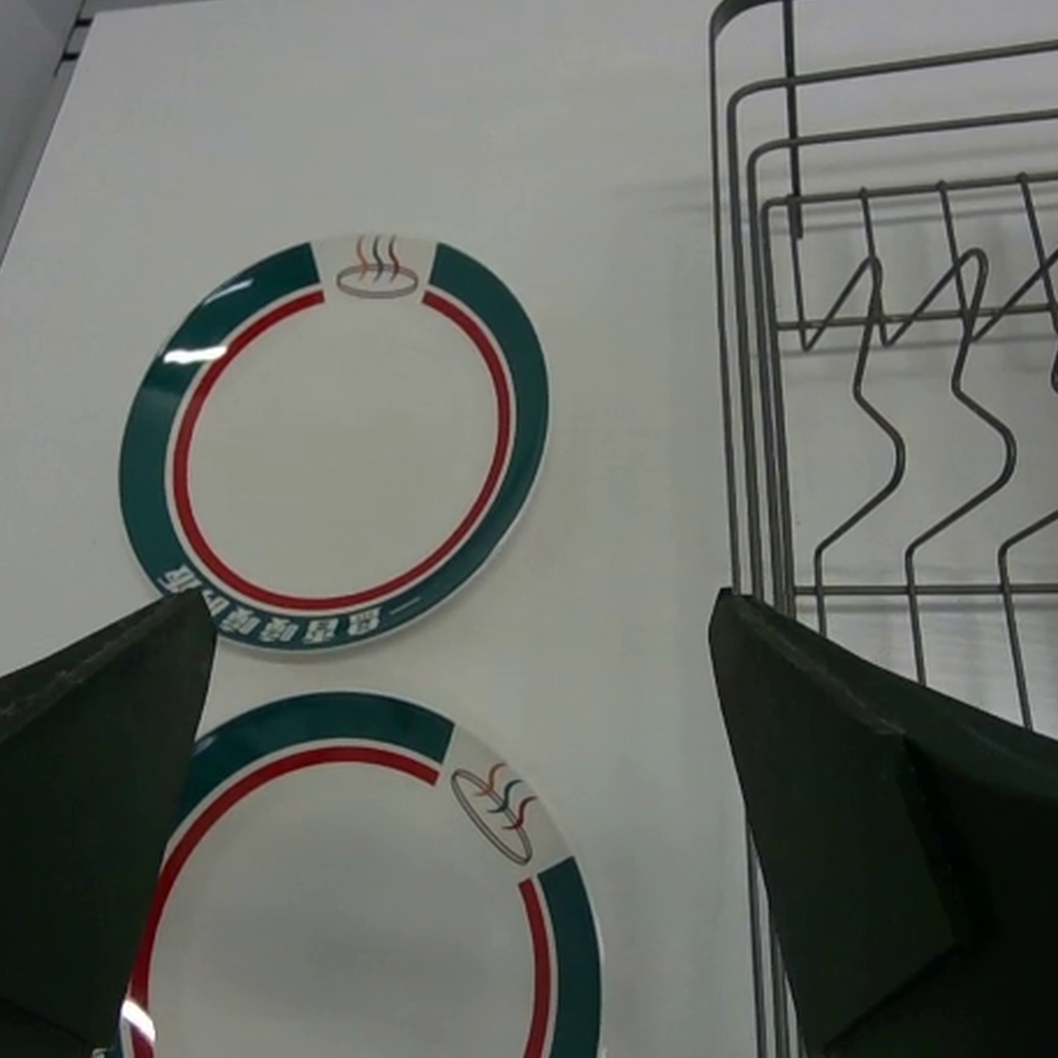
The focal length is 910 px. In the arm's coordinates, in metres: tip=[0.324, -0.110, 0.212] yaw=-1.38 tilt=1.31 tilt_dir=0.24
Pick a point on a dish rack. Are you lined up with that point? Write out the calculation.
Dish rack: at (938, 272)
Spot straight below the gripper: (580, 786)
Gap right in the picture ≈ 0.161 m
Gap up in the picture ≈ 0.199 m
Picture right, in the arm's axes = (cos(yaw), sin(yaw)) = (cos(-1.38), sin(-1.38)) = (0.190, -0.982)
Picture up, in the arm's axes = (-sin(yaw), cos(yaw)) = (0.982, 0.190)
Move = gap right × picture right + gap up × picture up = 0.161 × (0.190, -0.982) + 0.199 × (0.982, 0.190) = (0.226, -0.120) m
New position = tip + move = (0.324, -0.110) + (0.226, -0.120) = (0.550, -0.230) m
Distance to move = √(0.226² + (-0.120)²) = 0.256 m
Lined up (within 0.02 m)? 0.256 ≥ 0.02, so no
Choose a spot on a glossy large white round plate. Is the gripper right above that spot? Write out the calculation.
Glossy large white round plate: at (341, 415)
Spot straight below the gripper: (580, 786)
Gap right in the picture ≈ -0.101 m
Gap up in the picture ≈ 0.164 m
Picture right, in the arm's axes = (cos(yaw), sin(yaw)) = (cos(-1.38), sin(-1.38)) = (0.190, -0.982)
Picture up, in the arm's axes = (-sin(yaw), cos(yaw)) = (0.982, 0.190)
Move = gap right × picture right + gap up × picture up = -0.101 × (0.190, -0.982) + 0.164 × (0.982, 0.190) = (0.142, 0.130) m
New position = tip + move = (0.324, -0.110) + (0.142, 0.130) = (0.466, 0.020) m
Distance to move = √(0.142² + 0.130²) = 0.193 m
Lined up (within 0.02 m)? 0.193 ≥ 0.02, so no
